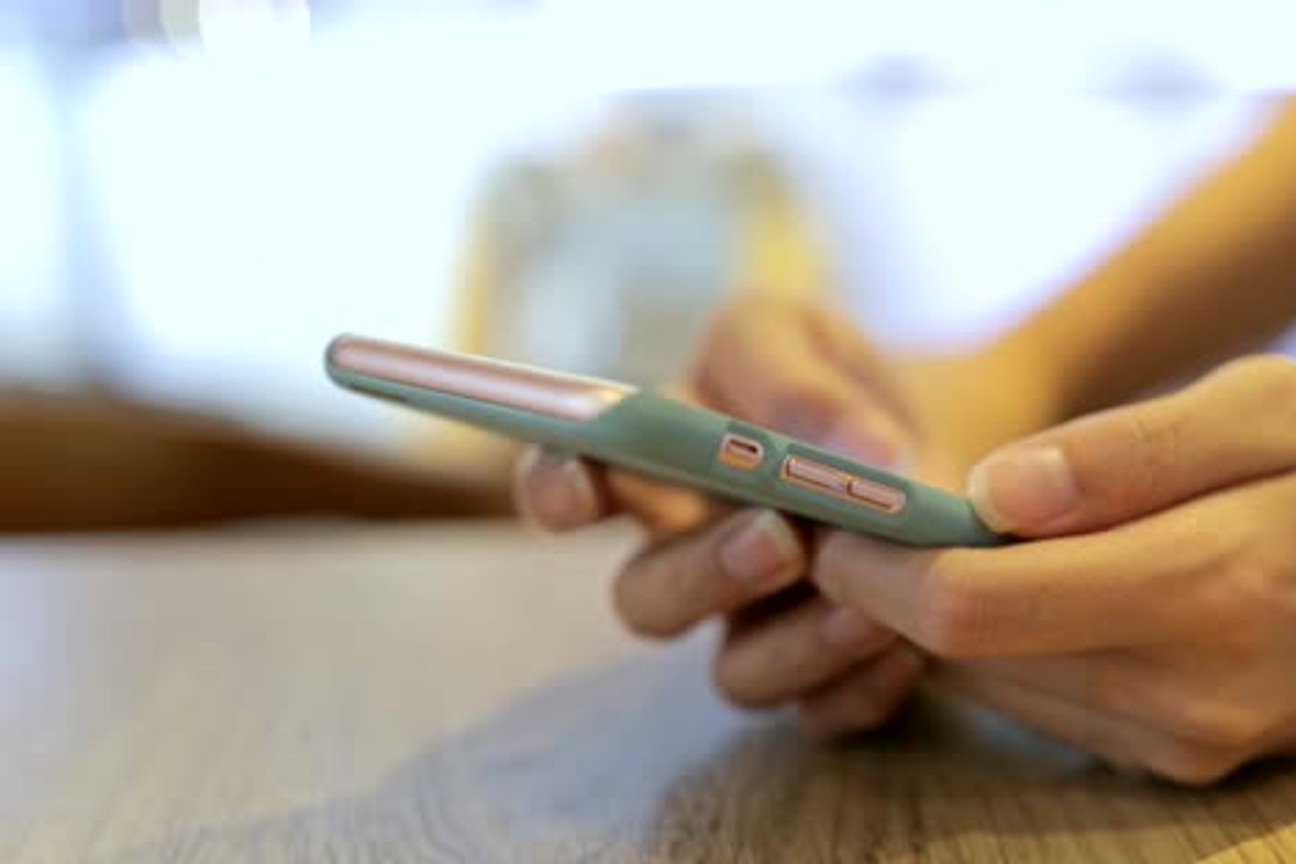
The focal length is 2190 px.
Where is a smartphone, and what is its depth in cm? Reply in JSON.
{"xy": [657, 441], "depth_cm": 42.3}
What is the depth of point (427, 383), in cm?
44.8
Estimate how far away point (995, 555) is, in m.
0.454
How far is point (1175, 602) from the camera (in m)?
0.464
